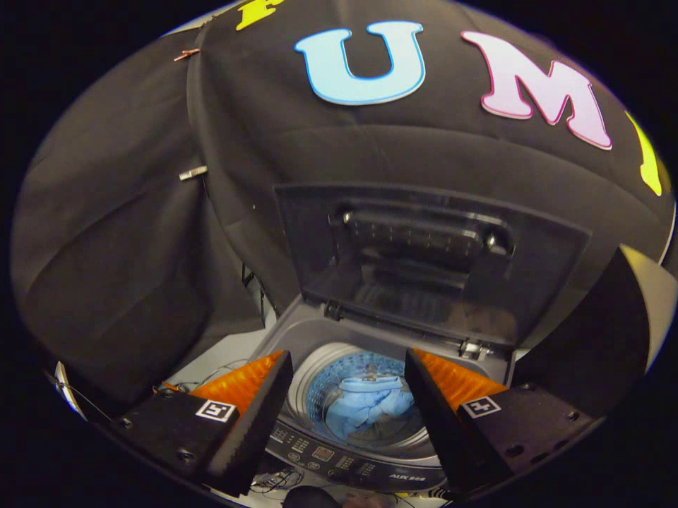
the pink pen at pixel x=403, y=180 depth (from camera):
Not in this picture
